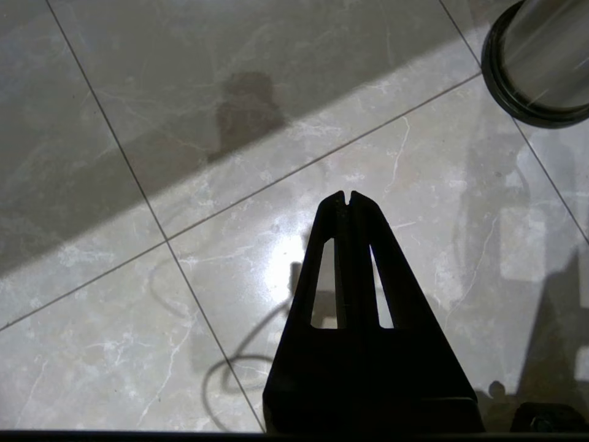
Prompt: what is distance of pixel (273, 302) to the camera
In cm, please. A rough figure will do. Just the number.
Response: 62

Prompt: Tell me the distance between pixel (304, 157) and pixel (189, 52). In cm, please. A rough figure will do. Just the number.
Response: 26

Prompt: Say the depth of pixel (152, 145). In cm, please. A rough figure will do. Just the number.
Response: 66

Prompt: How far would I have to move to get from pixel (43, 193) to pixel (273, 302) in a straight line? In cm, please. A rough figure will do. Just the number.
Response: 41

